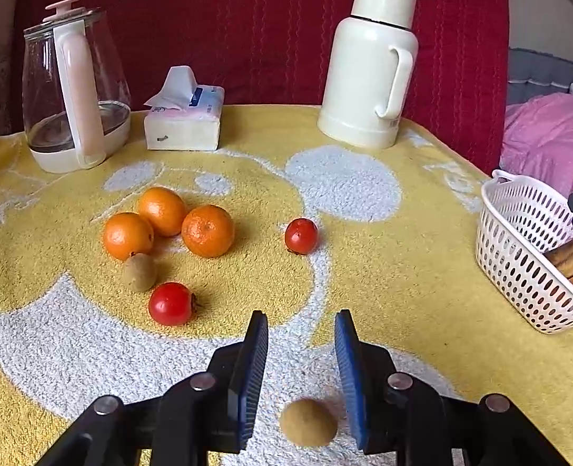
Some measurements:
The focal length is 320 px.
Which is farther from the spot the photo was taken from, the cream flask at (x=369, y=68) or the yellow-and-white towel at (x=409, y=301)?

the cream flask

What's the straight distance from the yellow-and-white towel at (x=409, y=301) over to the tissue pack at (x=184, y=121)?

31.3 centimeters

I need to know: is the smaller brown fruit at (x=139, y=271) over 45 centimeters from the camera? Return a boolean.

false

